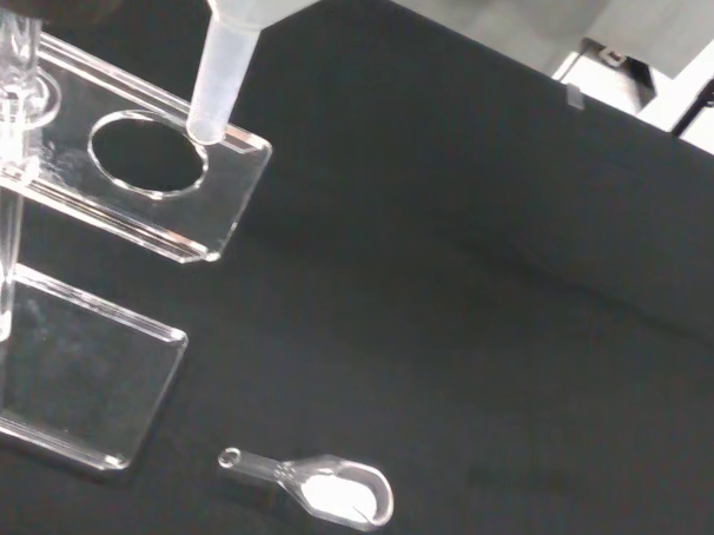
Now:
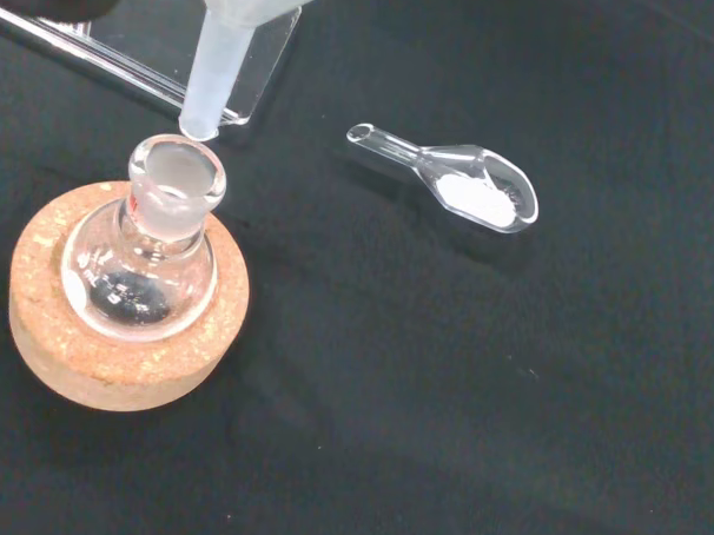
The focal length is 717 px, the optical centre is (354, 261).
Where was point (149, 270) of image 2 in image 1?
out of view
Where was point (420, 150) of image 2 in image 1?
[282, 466]
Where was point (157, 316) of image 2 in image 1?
out of view
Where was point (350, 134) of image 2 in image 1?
[221, 459]
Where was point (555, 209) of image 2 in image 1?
[416, 490]
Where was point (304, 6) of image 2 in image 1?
[193, 328]
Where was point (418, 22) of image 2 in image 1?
[298, 322]
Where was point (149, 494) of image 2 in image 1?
out of view
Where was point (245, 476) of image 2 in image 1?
out of view
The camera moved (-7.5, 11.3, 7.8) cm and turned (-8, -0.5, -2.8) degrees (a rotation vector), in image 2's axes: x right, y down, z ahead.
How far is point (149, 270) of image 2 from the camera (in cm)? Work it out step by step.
Same point in image 1: out of view, so can't triangulate
Depth by eye ≈ 23.1 cm
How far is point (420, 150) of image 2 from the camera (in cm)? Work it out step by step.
Same point in image 1: (282, 466)
Lens distortion: small
Corrected for the turn = (282, 466) rotated by (8, 0.5, 2.8) degrees = (283, 358)
Shift in y = 358 − 150 = 208 px
Pixels from centre = 358 − 261 = 97 px
Depth = (focal length × move down − pixels from centre × move ahead) ÷ shift = (717 × 11.3 − 97 × 7.8) ÷ 208 = (8102.1 − 756.6) ÷ 208 = 7345.5 ÷ 208 = 35.3 cm
